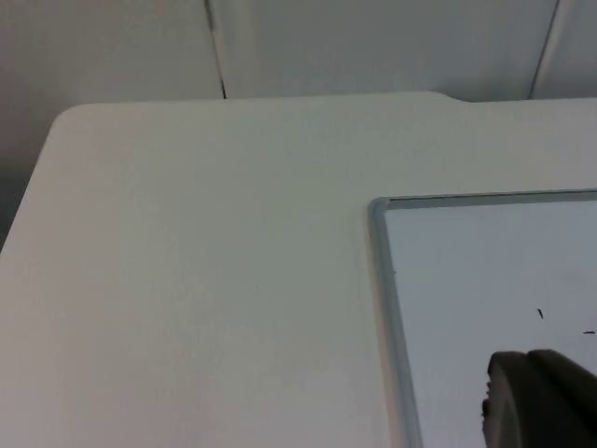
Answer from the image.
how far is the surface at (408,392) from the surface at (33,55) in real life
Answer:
About 56.4 cm.
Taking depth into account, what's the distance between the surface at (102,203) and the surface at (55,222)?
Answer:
About 5.0 cm.
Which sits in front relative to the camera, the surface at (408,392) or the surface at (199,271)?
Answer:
The surface at (408,392).
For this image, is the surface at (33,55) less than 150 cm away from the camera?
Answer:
Yep.
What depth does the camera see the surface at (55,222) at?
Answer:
About 59.0 cm.
